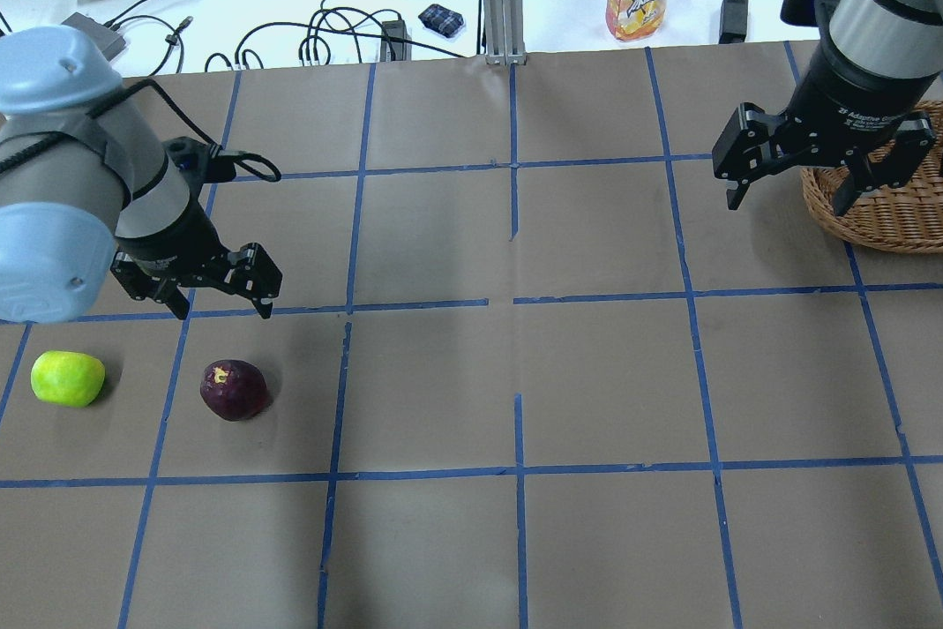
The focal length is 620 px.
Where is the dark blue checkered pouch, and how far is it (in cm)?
(444, 21), 120.7 cm
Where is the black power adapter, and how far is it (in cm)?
(734, 10), 116.1 cm
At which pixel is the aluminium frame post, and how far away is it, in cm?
(505, 43), 102.8 cm
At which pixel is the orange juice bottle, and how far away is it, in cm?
(629, 17), 114.0 cm
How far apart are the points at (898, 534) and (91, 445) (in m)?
1.03
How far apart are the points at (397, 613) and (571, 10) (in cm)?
110.7
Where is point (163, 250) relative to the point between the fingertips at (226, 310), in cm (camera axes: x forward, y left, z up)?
-14.7, -1.2, 5.1
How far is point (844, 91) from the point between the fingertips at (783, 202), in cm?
16.1
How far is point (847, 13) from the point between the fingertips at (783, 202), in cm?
19.6
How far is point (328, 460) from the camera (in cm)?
80.5
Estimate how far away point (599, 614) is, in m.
0.71
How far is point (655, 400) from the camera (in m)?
0.81
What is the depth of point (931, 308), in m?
0.84
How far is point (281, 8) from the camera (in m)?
1.28
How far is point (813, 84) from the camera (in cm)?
41.5
